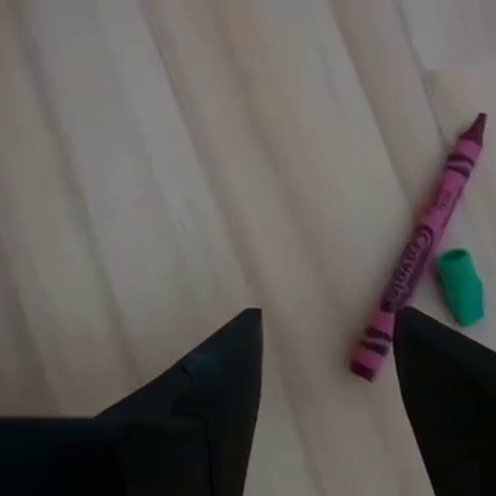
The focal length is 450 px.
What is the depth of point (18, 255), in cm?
12.7
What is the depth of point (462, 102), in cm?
15.0
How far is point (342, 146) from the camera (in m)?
0.143
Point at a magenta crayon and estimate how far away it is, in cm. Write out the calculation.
Location: (419, 252)
Opposite edges: (360, 375), (484, 114)
Size in pixels = sqrt((484 - 360)^2 + (375 - 114)^2) = 289 px
Physical size: about 9.3 cm
Depth = focal length * physical size / size in pixels = 450 * 9.3 / 289 = 14.5 cm
